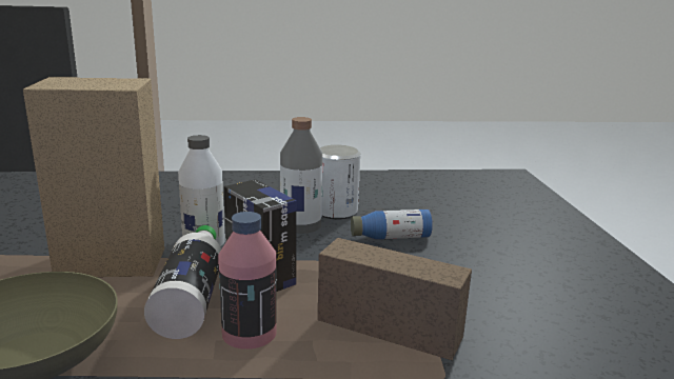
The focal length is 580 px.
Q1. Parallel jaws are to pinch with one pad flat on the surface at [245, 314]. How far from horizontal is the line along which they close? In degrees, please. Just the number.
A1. 0

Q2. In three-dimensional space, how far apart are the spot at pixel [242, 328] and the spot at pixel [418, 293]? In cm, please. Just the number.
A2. 19.0

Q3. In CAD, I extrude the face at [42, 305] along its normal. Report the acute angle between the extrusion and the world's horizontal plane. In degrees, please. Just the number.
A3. 47

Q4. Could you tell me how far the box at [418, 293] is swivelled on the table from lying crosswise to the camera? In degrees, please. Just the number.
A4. 26

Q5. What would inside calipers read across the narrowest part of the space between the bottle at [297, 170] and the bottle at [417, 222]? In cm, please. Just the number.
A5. 5.3

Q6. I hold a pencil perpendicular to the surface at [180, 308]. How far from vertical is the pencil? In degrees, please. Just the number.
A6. 90

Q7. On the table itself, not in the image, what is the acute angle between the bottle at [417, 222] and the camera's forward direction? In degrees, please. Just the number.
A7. 80

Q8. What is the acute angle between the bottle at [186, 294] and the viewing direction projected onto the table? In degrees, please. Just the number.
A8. 3

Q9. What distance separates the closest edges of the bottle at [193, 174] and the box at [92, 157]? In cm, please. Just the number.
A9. 2.8

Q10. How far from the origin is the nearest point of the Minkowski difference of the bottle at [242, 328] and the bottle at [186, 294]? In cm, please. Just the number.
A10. 1.6

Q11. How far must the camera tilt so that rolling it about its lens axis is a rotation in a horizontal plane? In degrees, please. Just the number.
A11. 70

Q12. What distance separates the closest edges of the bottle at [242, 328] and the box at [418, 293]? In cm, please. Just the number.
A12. 5.0

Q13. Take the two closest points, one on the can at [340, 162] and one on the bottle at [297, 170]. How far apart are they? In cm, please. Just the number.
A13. 1.3

